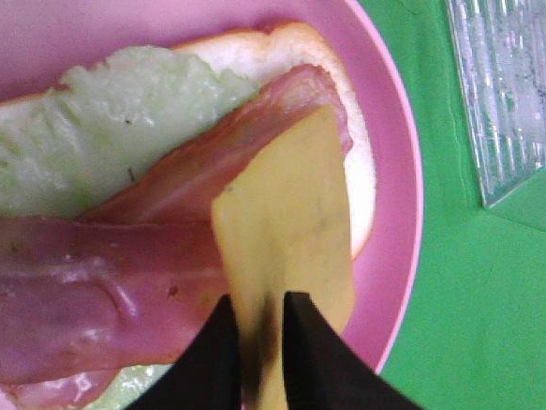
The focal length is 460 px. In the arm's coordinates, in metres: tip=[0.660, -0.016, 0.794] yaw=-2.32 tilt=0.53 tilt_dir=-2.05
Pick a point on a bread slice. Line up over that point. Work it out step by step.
Bread slice: pixel (258, 55)
Going straight down, the gripper lands at: (261, 326)
Error right in the picture ≈ 0.021 m
Error up in the picture ≈ 0.071 m
Picture right, in the arm's axes = (cos(yaw), sin(yaw)) = (cos(-2.32), sin(-2.32)) = (-0.681, -0.732)
Picture up, in the arm's axes = (-sin(yaw), cos(yaw)) = (0.732, -0.681)
Move = error right × picture right + error up × picture up = 0.021 × (-0.681, -0.732) + 0.071 × (0.732, -0.681) = (0.038, -0.064) m
Target = tip + move = (0.660, -0.016) + (0.038, -0.064) = (0.698, -0.080) m
Length of the move = √(0.038² + (-0.064)²) = 0.074 m
Lined up before the move (within 0.02 m)? 0.074 ≥ 0.02, so no
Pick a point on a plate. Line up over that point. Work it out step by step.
Plate: pixel (22, 44)
Going straight down, the gripper lands at: (261, 326)
Error right in the picture ≈ -0.046 m
Error up in the picture ≈ 0.070 m
Picture right, in the arm's axes = (cos(yaw), sin(yaw)) = (cos(-2.32), sin(-2.32)) = (-0.681, -0.732)
Picture up, in the arm's axes = (-sin(yaw), cos(yaw)) = (0.732, -0.681)
Move = error right × picture right + error up × picture up = -0.046 × (-0.681, -0.732) + 0.070 × (0.732, -0.681) = (0.083, -0.014) m
Target = tip + move = (0.660, -0.016) + (0.083, -0.014) = (0.743, -0.030) m
Length of the move = √(0.083² + (-0.014)²) = 0.084 m
Lined up before the move (within 0.02 m)? 0.084 ≥ 0.02, so no
